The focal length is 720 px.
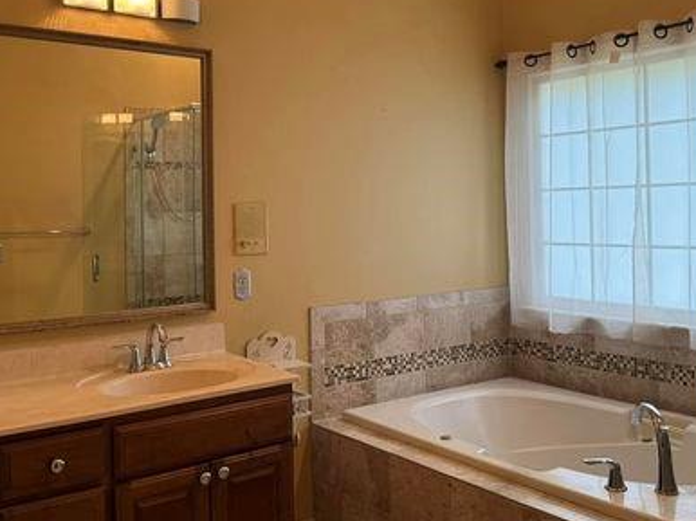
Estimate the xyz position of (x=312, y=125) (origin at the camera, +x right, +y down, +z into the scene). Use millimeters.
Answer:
(-151, -580, 3070)

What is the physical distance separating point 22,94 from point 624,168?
2.46 m

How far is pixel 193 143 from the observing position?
273 centimetres

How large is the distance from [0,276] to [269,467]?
3.51 ft

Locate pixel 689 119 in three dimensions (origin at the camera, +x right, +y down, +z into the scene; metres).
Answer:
(1.40, -0.58, 2.95)

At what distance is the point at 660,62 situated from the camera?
303 centimetres

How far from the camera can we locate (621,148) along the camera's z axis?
320cm

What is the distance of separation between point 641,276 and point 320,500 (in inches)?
65.9

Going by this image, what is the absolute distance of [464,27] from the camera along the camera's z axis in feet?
11.8

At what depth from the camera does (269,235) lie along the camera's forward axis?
9.69ft

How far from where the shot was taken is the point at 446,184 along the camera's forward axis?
3.57m

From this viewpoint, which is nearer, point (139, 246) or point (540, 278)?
point (139, 246)

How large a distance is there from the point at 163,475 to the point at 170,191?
104cm

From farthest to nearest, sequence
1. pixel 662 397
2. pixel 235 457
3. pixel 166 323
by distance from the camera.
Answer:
pixel 662 397 > pixel 166 323 > pixel 235 457

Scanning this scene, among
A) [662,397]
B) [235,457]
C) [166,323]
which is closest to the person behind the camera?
[235,457]

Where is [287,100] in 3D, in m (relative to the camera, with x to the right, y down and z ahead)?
(-0.25, -0.67, 2.99)

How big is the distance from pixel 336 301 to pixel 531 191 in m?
1.18

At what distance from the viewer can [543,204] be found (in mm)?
3571

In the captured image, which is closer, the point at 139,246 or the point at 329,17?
the point at 139,246

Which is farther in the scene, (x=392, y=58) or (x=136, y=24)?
(x=392, y=58)

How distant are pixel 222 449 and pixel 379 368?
3.87 feet

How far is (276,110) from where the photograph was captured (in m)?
2.96

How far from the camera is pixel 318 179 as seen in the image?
310 cm
